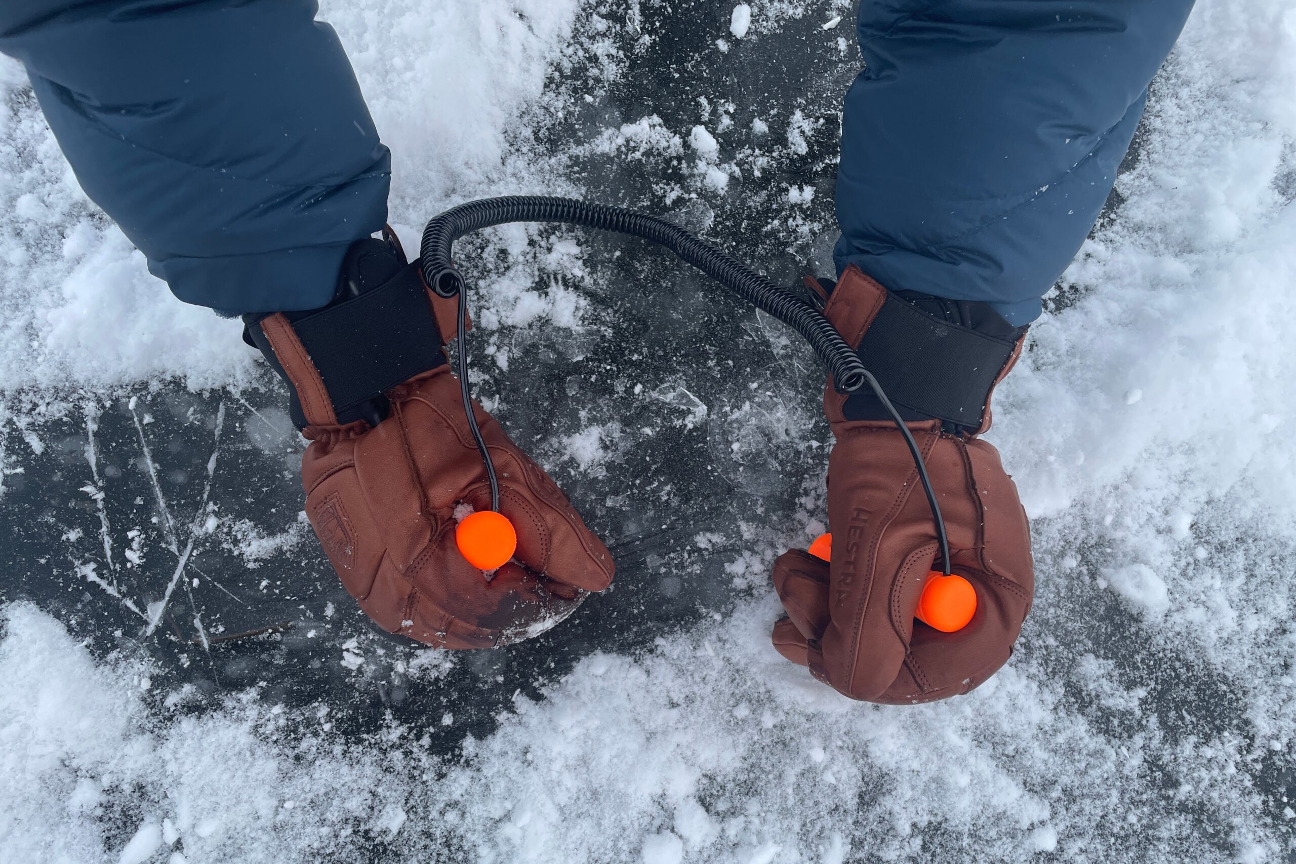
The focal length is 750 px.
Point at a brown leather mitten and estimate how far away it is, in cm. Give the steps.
Pixel: (898, 513)
Opposite edges: (894, 699), (929, 299)
Apparent size = sqrt((929 - 894)^2 + (699 - 299)^2) = 402 px
True size ≈ 23.0 cm
Depth = focal length * true size / apparent size = 750 * 23.0 / 402 = 42.9 cm
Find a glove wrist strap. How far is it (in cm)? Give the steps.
Pixel: (355, 345)
Opposite edges: (283, 371), (451, 301)
Apparent size = sqrt((451 - 283)^2 + (371 - 301)^2) = 182 px
True size ≈ 10.1 cm
Depth = focal length * true size / apparent size = 750 * 10.1 / 182 = 41.6 cm
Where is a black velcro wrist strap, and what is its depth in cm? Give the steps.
Pixel: (929, 365)
Opposite edges: (857, 349), (997, 379)
Apparent size = sqrt((997 - 857)^2 + (379 - 349)^2) = 143 px
True size ≈ 8.1 cm
Depth = focal length * true size / apparent size = 750 * 8.1 / 143 = 42.5 cm
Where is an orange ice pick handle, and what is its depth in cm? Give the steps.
Pixel: (935, 598)
Opposite edges: (810, 544), (975, 614)
Apparent size = sqrt((975 - 810)^2 + (614 - 544)^2) = 179 px
True size ≈ 9.8 cm
Depth = focal length * true size / apparent size = 750 * 9.8 / 179 = 41.1 cm
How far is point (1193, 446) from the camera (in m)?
0.525
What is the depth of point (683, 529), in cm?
52.3
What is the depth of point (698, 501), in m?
0.524
